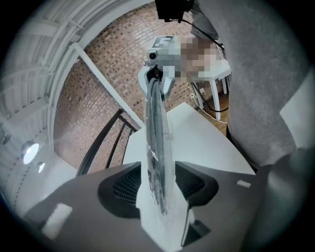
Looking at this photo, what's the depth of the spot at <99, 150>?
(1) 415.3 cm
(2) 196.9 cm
2
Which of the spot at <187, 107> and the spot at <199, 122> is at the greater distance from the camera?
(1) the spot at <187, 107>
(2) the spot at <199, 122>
1
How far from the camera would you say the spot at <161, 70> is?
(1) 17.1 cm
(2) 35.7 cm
1
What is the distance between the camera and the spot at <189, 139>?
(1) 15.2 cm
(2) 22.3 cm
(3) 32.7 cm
3
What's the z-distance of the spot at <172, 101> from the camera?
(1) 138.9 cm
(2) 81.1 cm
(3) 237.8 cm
1
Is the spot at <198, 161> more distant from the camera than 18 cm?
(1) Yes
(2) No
1
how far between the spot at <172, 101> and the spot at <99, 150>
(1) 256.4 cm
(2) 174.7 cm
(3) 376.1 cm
1
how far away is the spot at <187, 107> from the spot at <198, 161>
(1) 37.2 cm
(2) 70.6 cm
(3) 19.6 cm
1
